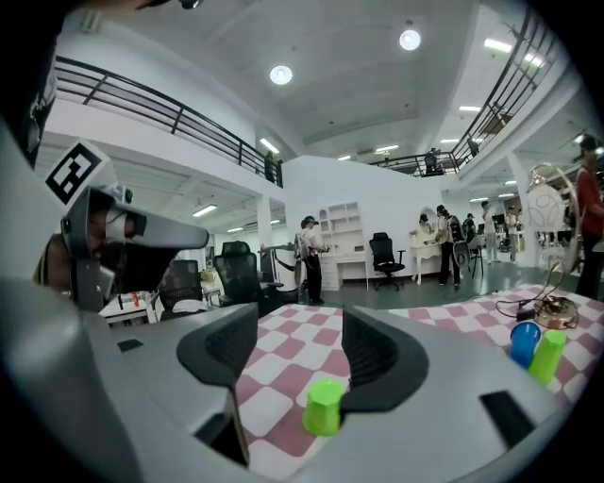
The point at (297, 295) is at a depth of 8.0 ft.
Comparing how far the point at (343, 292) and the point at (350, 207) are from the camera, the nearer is the point at (343, 292).
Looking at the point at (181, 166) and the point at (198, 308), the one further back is the point at (181, 166).
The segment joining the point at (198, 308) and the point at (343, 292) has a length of 7.9 ft.
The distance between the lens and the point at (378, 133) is 17.6 ft.
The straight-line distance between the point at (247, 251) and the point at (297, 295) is 4.3 ft.
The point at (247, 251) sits 5.5 ft from the camera.
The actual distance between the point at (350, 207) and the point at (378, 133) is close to 17.9 ft.
